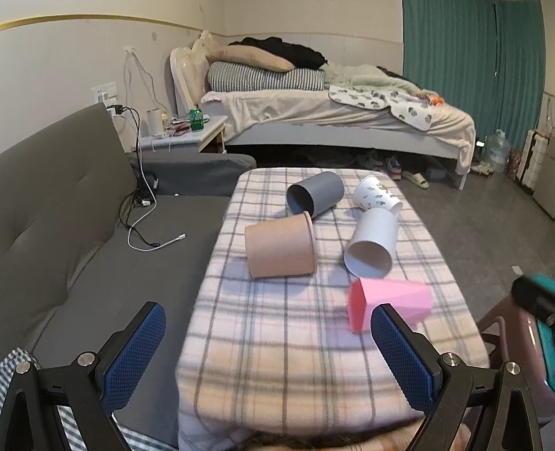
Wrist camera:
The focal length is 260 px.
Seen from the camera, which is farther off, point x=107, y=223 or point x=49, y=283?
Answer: Point x=107, y=223.
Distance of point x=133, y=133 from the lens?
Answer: 111.3cm.
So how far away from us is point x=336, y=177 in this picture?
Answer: 49.4cm.
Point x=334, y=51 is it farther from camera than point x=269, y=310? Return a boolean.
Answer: True
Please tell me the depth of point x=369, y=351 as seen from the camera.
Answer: 26.3cm.
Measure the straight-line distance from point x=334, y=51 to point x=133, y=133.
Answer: 246.8cm.
